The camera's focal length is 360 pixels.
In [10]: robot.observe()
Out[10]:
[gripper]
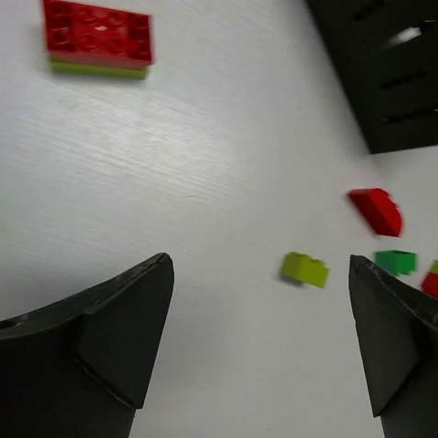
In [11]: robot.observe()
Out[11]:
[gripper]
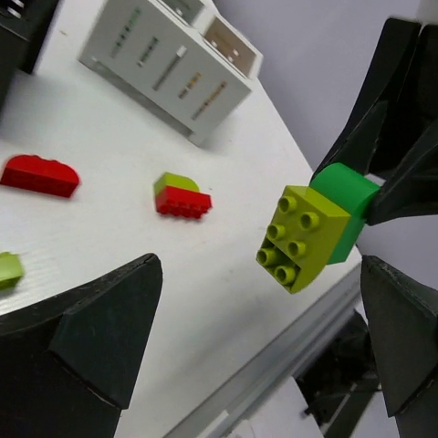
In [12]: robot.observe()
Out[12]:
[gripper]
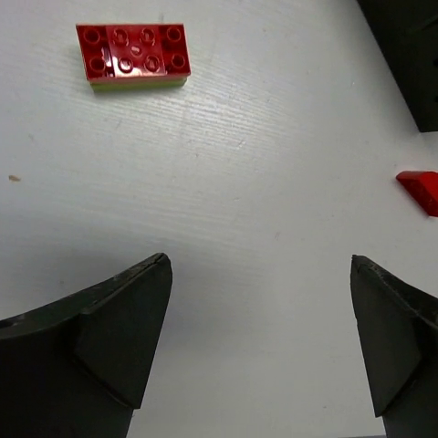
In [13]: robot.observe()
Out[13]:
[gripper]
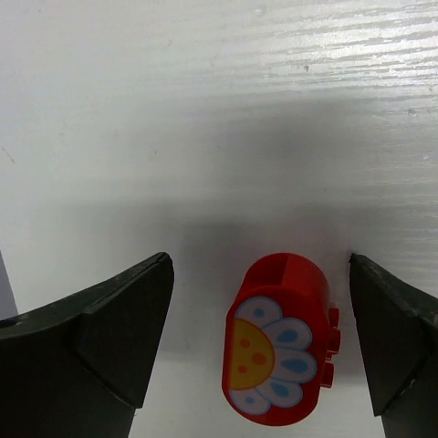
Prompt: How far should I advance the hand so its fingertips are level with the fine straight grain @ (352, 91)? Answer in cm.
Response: 4.0

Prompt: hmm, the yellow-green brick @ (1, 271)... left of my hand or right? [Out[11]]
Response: left

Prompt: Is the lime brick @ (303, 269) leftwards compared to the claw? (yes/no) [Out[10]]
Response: no

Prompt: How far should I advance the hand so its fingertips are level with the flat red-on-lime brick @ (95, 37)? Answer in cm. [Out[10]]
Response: 14.7

